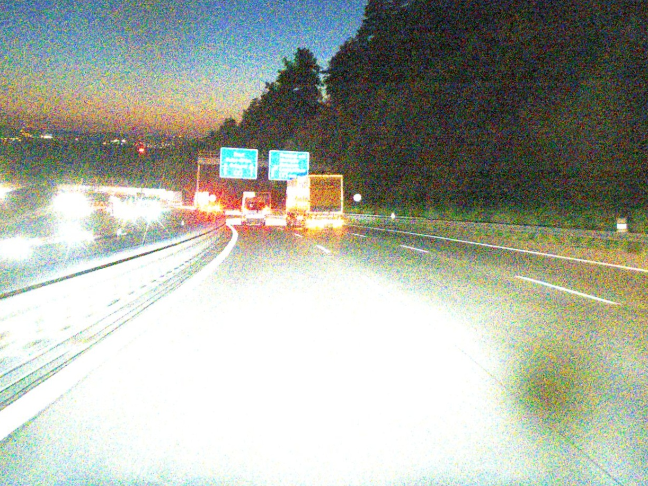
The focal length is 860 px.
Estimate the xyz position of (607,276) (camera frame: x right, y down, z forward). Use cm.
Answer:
(672, 75, 2029)

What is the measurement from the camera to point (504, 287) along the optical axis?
17560 mm

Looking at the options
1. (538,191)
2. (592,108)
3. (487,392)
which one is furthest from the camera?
(538,191)

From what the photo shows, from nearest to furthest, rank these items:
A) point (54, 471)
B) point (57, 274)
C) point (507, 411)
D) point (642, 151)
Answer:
point (54, 471)
point (507, 411)
point (57, 274)
point (642, 151)

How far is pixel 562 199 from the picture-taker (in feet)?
151

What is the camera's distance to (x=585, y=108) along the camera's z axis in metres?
43.2

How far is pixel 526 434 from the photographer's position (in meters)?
6.05

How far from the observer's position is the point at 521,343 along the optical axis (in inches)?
400

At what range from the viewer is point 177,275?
2078 cm

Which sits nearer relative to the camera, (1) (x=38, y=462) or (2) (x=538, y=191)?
(1) (x=38, y=462)

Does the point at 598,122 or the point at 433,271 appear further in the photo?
the point at 598,122

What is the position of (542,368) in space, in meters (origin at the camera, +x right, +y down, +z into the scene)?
(2.18, 1.19, 8.58)

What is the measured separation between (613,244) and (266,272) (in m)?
19.6

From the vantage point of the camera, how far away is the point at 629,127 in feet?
124

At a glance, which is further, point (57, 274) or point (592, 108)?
point (592, 108)

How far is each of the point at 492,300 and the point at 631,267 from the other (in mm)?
9832

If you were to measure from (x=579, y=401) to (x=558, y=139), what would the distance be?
4038cm

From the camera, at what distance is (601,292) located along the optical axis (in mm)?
16446

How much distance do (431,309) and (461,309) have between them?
18.7 inches

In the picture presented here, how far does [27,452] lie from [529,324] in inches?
310

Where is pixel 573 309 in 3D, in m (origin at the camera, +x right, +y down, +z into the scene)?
(3.96, 1.00, 13.64)

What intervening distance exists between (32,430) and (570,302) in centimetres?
1056

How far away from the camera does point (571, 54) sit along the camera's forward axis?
77.4m
